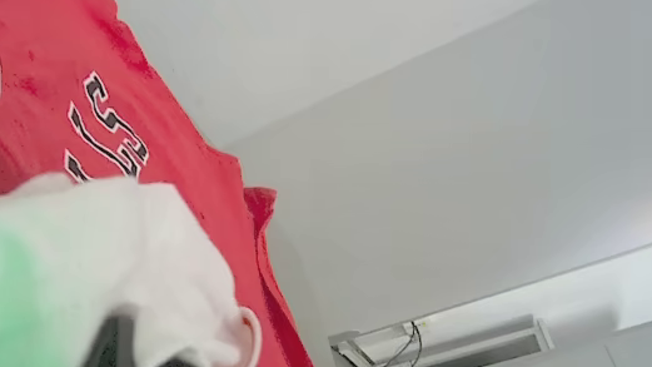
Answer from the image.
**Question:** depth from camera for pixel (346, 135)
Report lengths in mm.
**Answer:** 904

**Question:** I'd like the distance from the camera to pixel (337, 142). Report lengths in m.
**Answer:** 0.912

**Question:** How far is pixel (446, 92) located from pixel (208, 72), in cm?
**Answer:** 32.3

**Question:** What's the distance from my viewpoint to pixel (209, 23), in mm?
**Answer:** 697

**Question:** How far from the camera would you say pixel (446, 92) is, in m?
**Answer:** 0.895

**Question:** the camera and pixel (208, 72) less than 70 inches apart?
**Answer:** Yes

